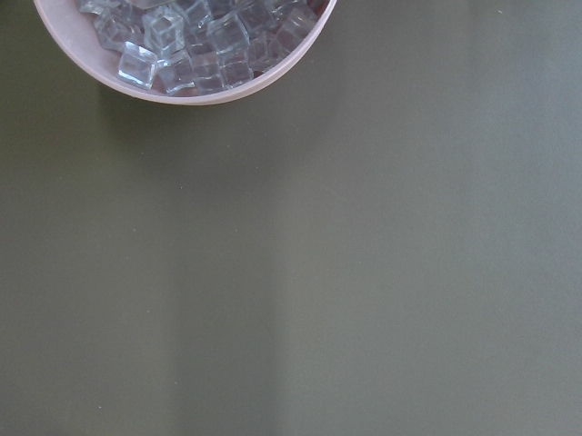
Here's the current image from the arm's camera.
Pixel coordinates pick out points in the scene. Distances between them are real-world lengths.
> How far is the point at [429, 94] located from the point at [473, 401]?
24.4cm.
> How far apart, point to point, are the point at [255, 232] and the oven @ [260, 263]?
Not in the image.
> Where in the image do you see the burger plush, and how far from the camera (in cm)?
Burger plush not visible.
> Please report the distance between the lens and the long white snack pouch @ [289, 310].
Can't see any long white snack pouch.
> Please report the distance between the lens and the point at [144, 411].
35.7cm.
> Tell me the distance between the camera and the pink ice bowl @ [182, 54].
28.6cm.
